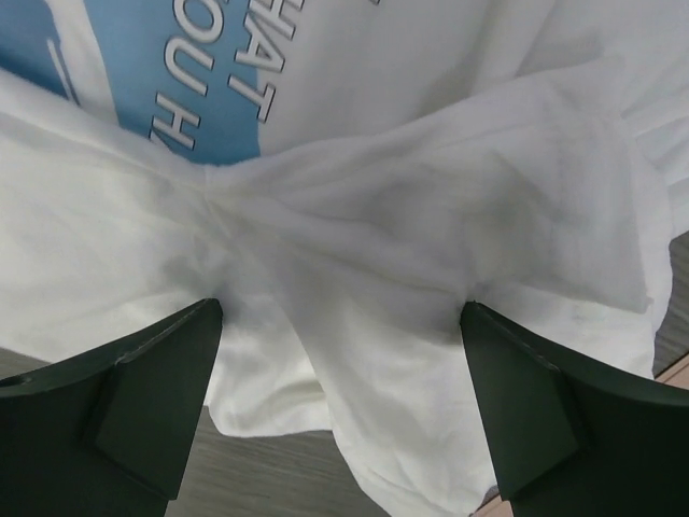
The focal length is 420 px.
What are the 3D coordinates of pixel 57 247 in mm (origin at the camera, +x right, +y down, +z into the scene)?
(-93, -4, 134)

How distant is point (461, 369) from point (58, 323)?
0.488 ft

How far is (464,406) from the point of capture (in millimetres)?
170

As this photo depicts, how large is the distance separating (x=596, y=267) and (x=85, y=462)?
0.135 meters

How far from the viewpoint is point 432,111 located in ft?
0.376

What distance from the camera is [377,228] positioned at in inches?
4.96

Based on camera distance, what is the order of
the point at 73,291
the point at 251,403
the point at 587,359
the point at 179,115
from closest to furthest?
the point at 587,359
the point at 179,115
the point at 73,291
the point at 251,403

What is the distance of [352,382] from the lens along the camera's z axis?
155mm

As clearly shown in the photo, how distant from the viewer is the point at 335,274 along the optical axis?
133 mm

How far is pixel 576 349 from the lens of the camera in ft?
0.485

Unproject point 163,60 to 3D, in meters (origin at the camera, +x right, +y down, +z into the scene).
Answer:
(-0.047, -0.050, 0.107)

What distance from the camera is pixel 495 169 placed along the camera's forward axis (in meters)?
0.115

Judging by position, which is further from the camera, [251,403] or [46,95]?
[251,403]

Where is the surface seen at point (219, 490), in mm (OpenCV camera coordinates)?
(-68, 125, 225)

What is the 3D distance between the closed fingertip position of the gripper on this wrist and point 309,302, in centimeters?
1.5

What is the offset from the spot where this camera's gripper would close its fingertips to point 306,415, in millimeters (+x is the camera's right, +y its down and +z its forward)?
(-14, 46, 23)

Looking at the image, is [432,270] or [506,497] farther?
[432,270]

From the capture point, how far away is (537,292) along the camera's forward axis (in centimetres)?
13.5

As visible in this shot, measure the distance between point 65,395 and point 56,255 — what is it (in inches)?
3.39

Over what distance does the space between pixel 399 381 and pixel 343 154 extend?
0.291 ft

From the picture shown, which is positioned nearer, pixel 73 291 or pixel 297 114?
pixel 297 114

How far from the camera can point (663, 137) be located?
0.380ft

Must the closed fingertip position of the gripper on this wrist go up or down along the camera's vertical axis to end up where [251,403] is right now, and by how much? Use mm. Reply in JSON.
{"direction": "down", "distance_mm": 39}

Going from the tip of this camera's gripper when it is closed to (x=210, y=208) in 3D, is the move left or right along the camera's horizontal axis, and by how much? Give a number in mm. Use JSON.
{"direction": "left", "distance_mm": 36}

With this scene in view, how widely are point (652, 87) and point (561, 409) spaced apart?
9.0 cm

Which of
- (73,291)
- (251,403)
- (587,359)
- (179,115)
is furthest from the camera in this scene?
(251,403)

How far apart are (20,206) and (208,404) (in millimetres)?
96
